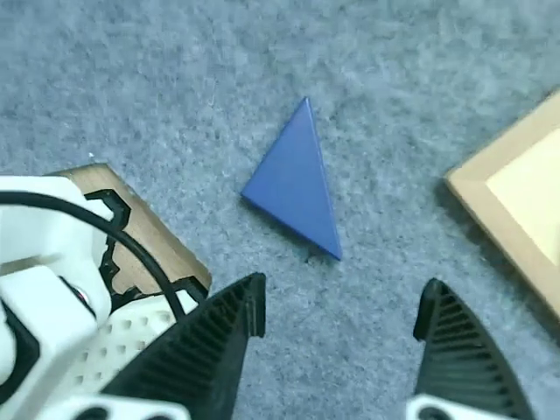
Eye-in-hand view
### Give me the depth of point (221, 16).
16.3 centimeters.

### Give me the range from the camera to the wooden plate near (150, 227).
It's 17.7 centimeters away.

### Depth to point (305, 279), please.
About 16.6 centimeters from the camera.

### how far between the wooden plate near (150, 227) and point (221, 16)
About 9.6 centimeters.

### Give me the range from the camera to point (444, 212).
Close to 15.6 centimeters.

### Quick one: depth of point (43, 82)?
Depth: 17.6 centimeters.

